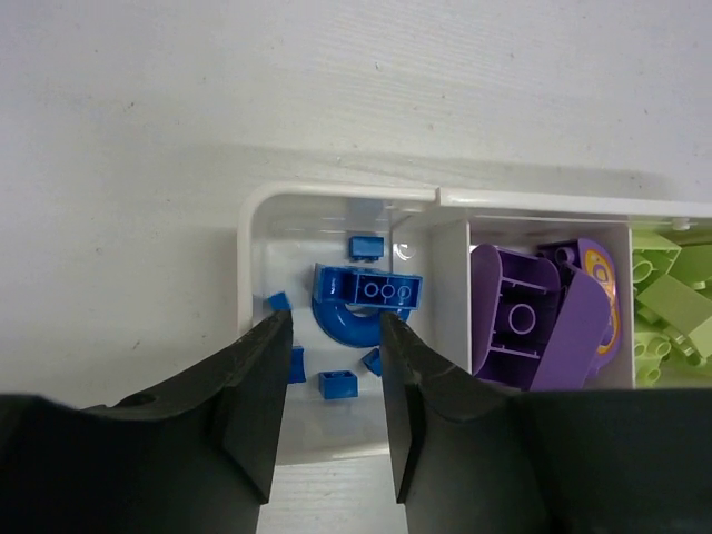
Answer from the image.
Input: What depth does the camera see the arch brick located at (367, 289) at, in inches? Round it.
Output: Approximately 8 in.
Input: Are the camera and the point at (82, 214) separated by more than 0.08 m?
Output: Yes
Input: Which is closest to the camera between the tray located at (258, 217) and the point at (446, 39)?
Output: The tray located at (258, 217), it seems.
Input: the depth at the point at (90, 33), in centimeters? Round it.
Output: 19 cm from the camera.
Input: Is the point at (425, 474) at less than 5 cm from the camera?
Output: No
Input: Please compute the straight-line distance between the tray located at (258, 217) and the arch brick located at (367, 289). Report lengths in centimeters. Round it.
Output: Around 6 cm, point to point.
